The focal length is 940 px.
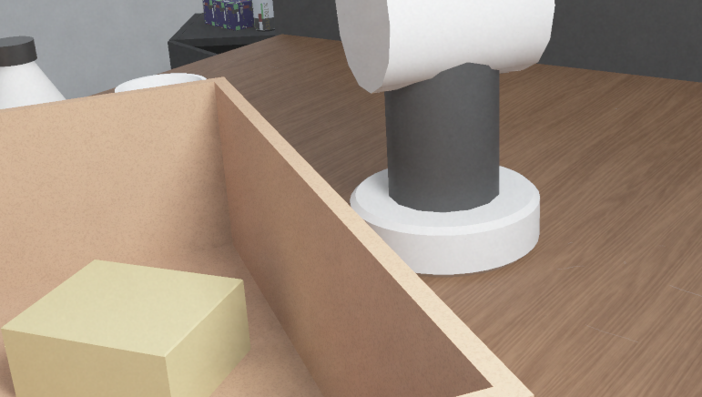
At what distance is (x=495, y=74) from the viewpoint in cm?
59.0

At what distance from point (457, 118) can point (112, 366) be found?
258mm

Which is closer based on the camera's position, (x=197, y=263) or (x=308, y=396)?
(x=308, y=396)

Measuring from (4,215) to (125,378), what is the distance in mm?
194

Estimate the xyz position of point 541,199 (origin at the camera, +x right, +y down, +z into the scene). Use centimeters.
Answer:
(14.2, 0.1, 70.3)

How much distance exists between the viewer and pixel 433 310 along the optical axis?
0.32m

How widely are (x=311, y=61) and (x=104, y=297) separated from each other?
0.68m

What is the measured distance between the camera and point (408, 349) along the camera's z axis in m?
0.34

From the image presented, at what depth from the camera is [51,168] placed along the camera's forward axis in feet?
1.94

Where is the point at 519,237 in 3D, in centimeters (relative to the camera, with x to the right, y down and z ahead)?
(10.8, 2.5, 60.0)

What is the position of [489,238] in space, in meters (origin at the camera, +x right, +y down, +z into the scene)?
(0.086, 0.025, 0.586)

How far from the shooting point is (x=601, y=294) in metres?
0.56

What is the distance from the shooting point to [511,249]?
59.8 centimetres

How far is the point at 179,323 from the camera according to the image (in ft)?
1.52

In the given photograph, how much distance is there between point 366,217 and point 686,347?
211 mm

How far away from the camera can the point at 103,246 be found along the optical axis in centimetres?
62.2

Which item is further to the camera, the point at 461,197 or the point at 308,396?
the point at 461,197

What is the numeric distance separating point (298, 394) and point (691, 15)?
0.66m

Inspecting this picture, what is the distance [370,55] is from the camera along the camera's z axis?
572 mm

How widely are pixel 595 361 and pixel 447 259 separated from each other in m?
0.12
